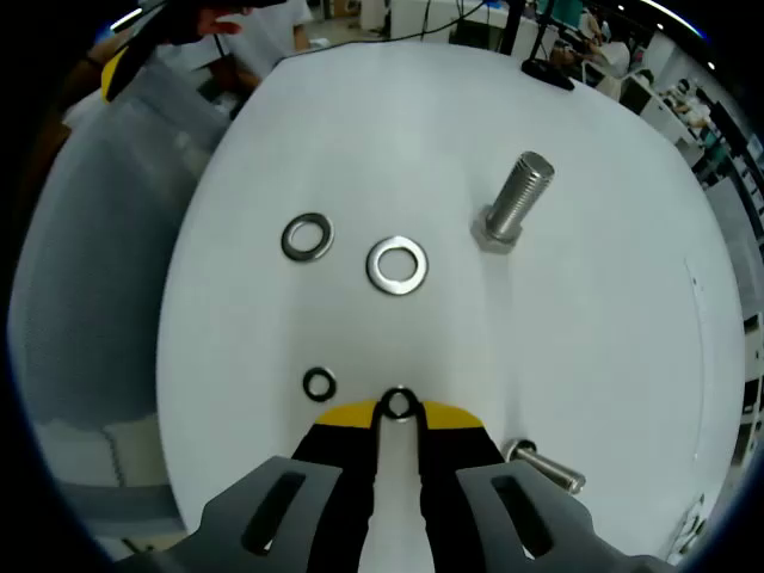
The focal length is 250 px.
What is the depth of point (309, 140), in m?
0.183
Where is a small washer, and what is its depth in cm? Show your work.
Location: (394, 287)
Opposite edges: (376, 245), (418, 286)
Size in the image = sqrt((418 - 376)^2 + (286 - 245)^2) = 59 px
True size: about 3.5 cm
Depth = focal length * true size / size in the image = 250 * 3.5 / 59 = 14.8 cm
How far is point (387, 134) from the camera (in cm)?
18.3
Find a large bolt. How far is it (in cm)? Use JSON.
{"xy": [497, 227], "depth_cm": 13.6}
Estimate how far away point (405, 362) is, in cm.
12.9
